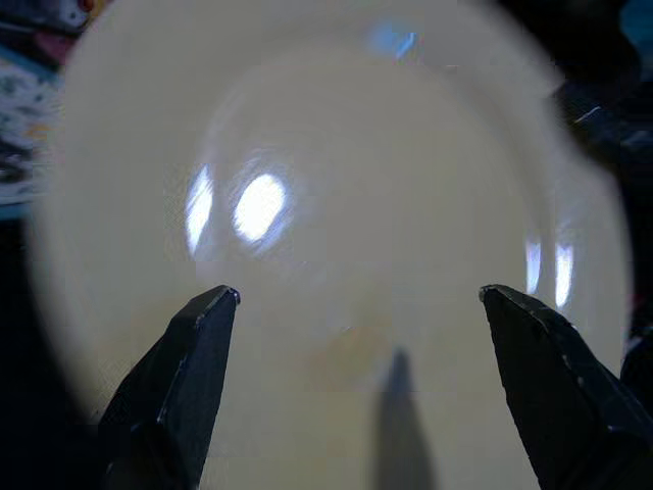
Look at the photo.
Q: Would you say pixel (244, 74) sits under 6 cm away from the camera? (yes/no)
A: No.
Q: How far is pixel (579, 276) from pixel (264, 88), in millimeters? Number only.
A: 149
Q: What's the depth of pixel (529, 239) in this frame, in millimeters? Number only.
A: 177
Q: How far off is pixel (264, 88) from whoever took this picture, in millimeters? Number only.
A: 143
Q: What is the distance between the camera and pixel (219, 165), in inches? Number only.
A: 5.1
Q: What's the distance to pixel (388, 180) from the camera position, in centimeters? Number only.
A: 15.4
